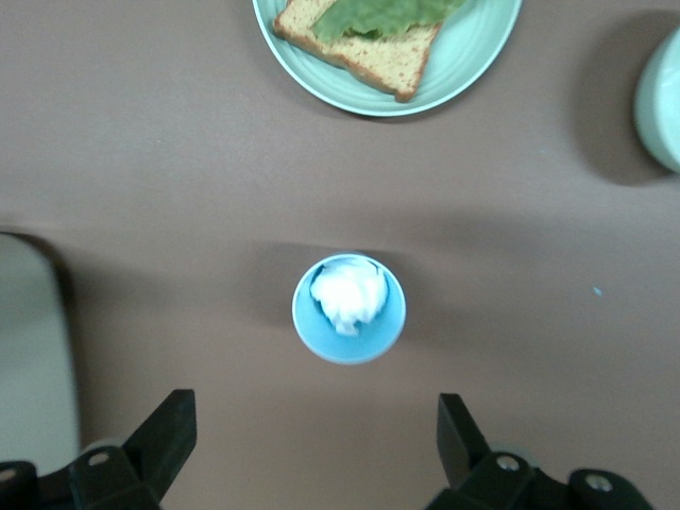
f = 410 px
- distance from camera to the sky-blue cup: 30.5cm
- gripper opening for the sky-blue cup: 8.3cm
